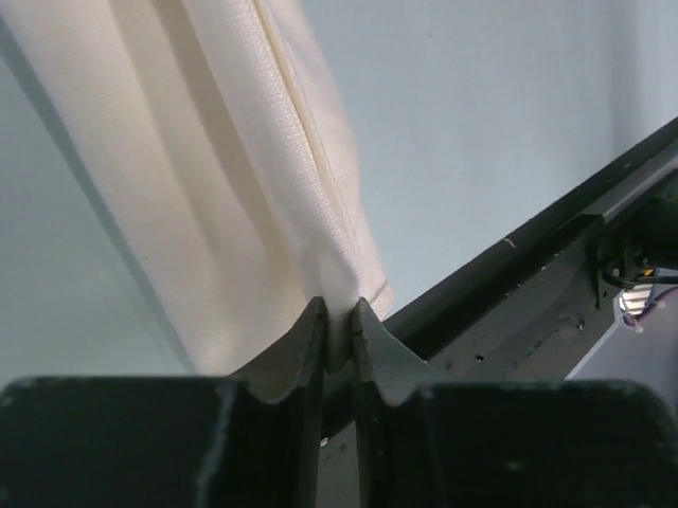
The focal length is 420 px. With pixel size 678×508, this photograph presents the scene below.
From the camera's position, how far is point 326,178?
14.4 cm

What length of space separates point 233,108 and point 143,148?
3.9cm

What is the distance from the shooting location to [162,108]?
152 millimetres

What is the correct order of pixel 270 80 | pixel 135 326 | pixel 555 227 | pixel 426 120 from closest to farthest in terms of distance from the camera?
1. pixel 270 80
2. pixel 135 326
3. pixel 426 120
4. pixel 555 227

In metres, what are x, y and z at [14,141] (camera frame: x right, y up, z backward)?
(-0.105, 0.037, -0.132)

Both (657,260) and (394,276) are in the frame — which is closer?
(394,276)

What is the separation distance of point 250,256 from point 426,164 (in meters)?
0.116

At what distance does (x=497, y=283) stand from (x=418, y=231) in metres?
0.101

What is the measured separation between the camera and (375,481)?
2.71 inches

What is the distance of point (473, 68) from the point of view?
24.7 centimetres

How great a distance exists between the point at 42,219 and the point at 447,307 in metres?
0.226

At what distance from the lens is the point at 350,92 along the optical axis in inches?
7.86

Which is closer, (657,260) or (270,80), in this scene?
(270,80)

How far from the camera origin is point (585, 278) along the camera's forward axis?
367mm

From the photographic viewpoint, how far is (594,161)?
353 mm

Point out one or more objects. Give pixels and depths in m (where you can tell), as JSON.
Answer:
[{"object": "cream cloth", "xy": [245, 160]}, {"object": "black rail", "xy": [530, 276], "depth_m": 0.317}]

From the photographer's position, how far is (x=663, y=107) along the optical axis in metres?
0.422

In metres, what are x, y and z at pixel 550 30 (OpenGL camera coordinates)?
(0.146, 0.160, -0.288)
